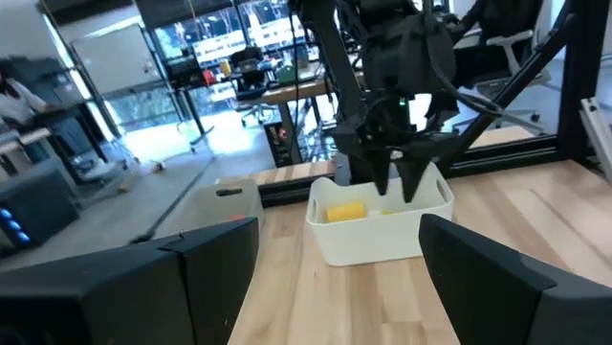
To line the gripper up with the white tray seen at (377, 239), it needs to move 8.1 centimeters to the right.
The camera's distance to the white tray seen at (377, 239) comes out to 42.1 centimeters.
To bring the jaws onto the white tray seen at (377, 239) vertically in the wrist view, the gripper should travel 16.9 centimeters down.
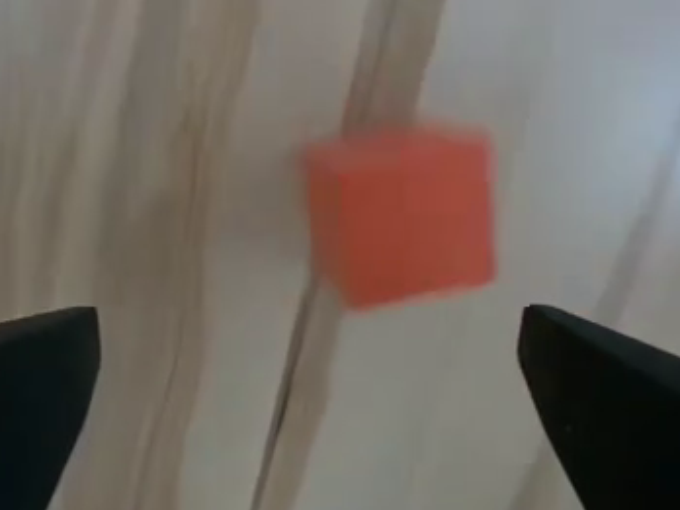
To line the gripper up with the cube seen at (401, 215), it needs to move 2.4 centimeters to the right.
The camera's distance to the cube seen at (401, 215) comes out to 14.6 centimeters.
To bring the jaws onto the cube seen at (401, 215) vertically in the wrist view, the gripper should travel 0.8 centimeters up.
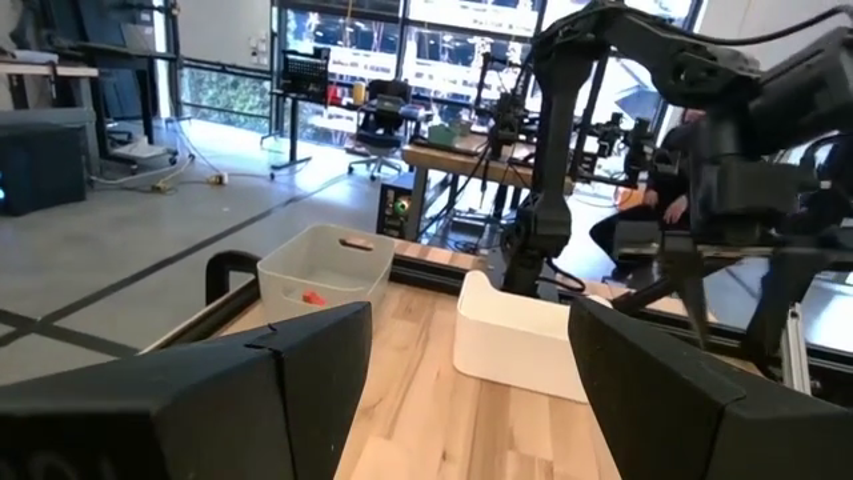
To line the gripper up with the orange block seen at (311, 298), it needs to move 15.8 centimeters to the left.
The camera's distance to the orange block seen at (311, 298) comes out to 52.8 centimeters.
